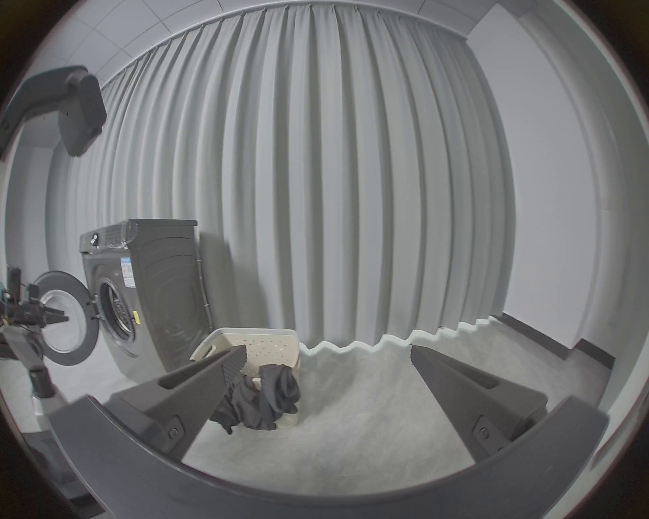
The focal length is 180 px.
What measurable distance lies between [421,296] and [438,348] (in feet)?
1.226

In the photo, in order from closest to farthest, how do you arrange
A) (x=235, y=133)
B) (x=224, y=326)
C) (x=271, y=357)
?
1. (x=271, y=357)
2. (x=235, y=133)
3. (x=224, y=326)

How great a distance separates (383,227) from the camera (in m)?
0.932

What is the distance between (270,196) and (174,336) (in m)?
0.833

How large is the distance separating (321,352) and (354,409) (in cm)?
45.3

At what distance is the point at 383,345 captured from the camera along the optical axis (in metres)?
1.076

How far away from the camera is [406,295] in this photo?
1034mm

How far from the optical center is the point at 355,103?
0.815m

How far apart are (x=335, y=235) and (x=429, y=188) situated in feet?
2.140

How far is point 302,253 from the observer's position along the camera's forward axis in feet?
3.150

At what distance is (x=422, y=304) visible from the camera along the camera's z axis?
1.086 metres

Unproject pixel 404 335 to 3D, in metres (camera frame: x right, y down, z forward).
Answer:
(0.539, 0.515, 1.073)

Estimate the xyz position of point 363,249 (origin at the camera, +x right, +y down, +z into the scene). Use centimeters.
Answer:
(22.3, -5.5, 100.0)

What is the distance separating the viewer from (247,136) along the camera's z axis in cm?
86.5

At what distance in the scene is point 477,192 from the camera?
872 mm

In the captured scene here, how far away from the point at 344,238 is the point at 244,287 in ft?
2.144

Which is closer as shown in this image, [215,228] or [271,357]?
[271,357]

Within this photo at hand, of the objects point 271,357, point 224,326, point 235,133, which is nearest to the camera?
point 271,357

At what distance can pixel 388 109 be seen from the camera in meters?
0.848

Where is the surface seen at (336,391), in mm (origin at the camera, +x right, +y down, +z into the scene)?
(54, 650, 735)

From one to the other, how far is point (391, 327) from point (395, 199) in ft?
2.735

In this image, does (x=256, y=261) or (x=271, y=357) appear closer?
(x=271, y=357)
